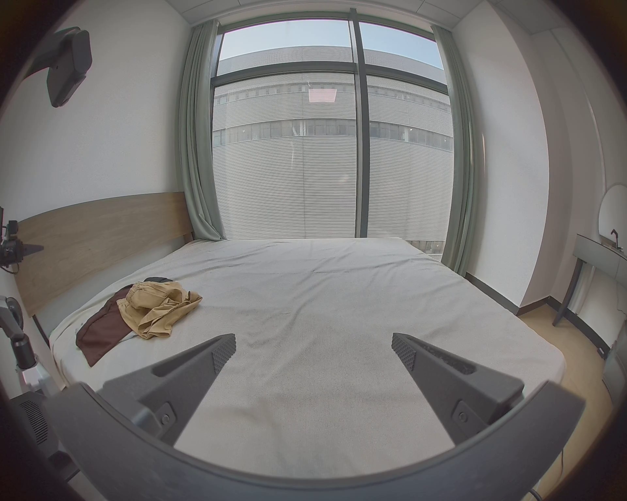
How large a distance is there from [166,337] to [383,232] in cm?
163.0

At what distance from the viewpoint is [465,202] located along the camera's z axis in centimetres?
121.5

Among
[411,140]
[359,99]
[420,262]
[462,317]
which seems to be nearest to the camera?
[462,317]

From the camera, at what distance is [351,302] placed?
575 millimetres

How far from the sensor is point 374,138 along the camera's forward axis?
4.128 feet

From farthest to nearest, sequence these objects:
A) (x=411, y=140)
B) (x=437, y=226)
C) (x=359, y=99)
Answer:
(x=437, y=226)
(x=411, y=140)
(x=359, y=99)

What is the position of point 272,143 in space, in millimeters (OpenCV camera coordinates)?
(-372, -970, 1360)

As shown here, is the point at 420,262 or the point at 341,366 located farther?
the point at 420,262

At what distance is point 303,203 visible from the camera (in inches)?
59.86

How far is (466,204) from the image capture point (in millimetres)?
1220

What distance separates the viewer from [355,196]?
150.6cm

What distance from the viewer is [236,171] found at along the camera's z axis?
4.669 feet

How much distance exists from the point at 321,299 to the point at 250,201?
4.174 ft

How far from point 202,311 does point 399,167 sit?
5.644ft

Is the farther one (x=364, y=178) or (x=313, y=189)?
(x=313, y=189)

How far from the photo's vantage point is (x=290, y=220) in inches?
61.48

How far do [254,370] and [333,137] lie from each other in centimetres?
167.9

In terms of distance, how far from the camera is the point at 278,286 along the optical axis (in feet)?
2.281

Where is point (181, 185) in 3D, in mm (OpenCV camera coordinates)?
(-1194, -591, 1230)

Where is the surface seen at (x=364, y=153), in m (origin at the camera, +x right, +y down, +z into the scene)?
(0.433, -0.813, 1.261)

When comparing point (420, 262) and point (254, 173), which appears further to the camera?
point (254, 173)

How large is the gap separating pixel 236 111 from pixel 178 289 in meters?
1.666

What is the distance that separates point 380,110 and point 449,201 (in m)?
1.108
